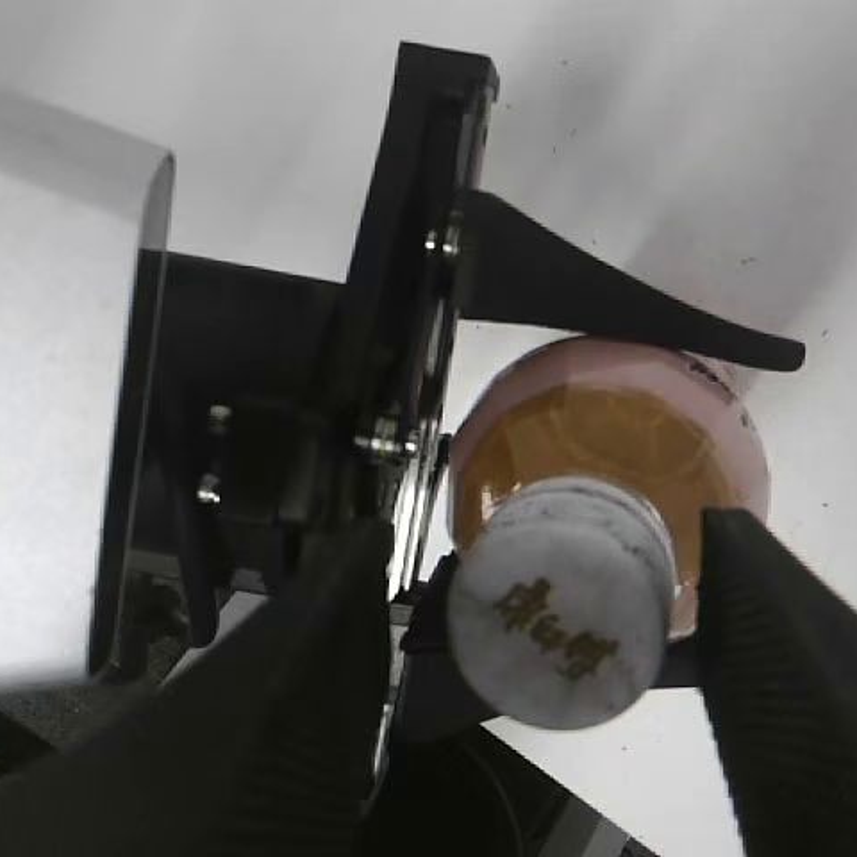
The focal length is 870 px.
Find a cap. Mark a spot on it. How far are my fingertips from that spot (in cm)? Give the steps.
Where the fingertips would meet: at (545, 578), depth ≈ 12.1 cm
Cap: at (559, 609), depth ≈ 10.6 cm
Ahead = object depth − fingertip depth = 10.6 − 12.1 = -1.5 cm
Right of the fingertips ≈ 0.2 cm
Down from the fingertips ≈ 0.1 cm
Distance = √(ahead² + right² + down²) = √((-1.5)² + 0.2² + 0.1²) = 1.5 cm
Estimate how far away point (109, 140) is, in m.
0.100
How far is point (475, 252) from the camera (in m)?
0.156
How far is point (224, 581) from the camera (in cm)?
16.2
